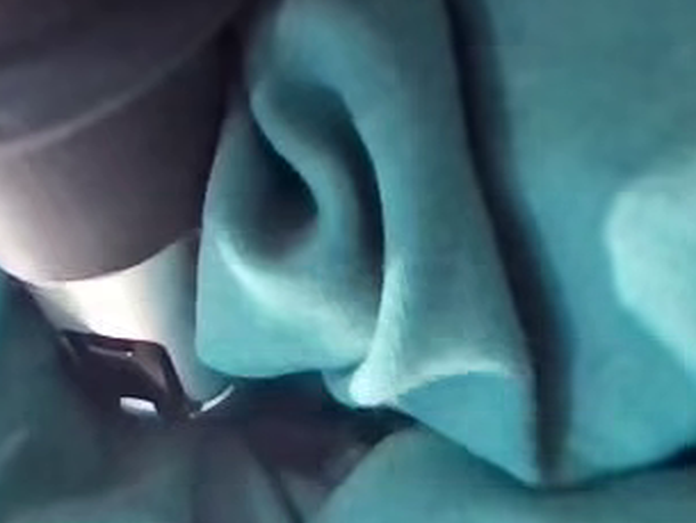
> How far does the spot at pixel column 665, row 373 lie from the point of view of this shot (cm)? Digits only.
6.7
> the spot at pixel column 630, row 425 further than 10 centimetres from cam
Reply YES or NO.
NO
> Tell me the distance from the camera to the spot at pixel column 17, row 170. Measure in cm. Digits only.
6.3
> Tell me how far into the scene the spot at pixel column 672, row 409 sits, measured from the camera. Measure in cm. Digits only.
6.8
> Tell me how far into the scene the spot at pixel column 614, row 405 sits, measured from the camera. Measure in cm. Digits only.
6.9
